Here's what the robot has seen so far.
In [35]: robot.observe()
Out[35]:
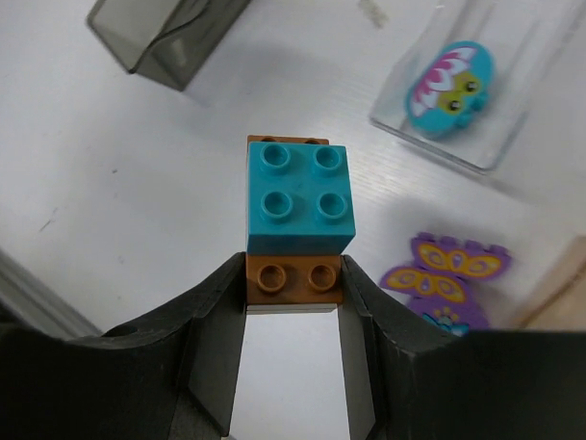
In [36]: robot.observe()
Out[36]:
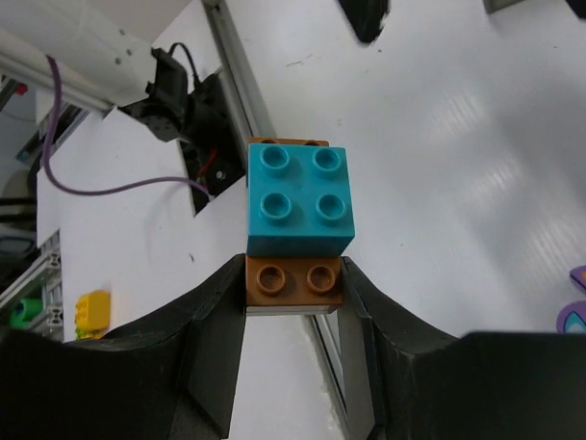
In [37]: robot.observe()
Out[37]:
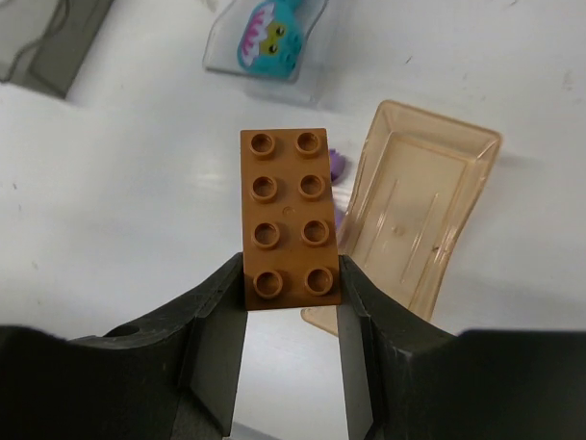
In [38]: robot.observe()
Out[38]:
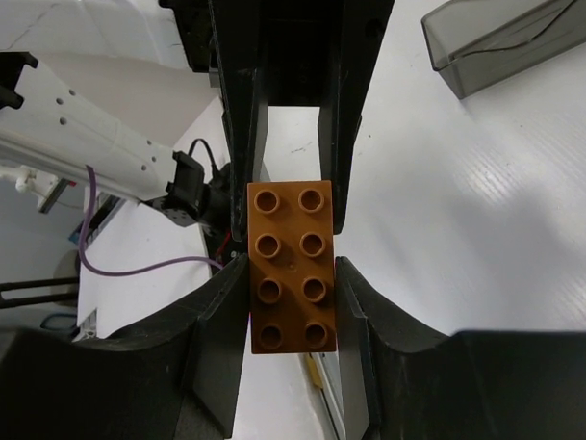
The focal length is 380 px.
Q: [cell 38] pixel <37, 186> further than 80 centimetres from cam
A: yes
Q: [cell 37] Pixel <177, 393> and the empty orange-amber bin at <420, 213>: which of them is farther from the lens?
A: the empty orange-amber bin at <420, 213>
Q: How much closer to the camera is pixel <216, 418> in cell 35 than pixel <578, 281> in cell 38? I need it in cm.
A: 19.2 centimetres
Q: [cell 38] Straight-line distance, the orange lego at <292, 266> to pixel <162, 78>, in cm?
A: 69.3 centimetres
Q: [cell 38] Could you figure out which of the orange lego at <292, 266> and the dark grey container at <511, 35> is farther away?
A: the dark grey container
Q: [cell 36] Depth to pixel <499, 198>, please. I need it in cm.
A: 32.3 centimetres
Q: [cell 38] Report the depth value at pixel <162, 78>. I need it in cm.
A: 71.9 centimetres
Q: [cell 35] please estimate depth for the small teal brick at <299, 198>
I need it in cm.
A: 11.1 centimetres
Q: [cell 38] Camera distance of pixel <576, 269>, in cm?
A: 29.0 centimetres
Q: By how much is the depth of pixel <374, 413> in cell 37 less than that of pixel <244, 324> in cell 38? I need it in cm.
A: 6.3 centimetres
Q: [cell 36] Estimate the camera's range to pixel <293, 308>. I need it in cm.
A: 12.3 centimetres
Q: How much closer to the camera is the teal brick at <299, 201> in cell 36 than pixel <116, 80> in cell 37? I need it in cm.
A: 28.1 centimetres
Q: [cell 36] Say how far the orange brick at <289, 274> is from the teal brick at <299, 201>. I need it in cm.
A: 2.6 centimetres
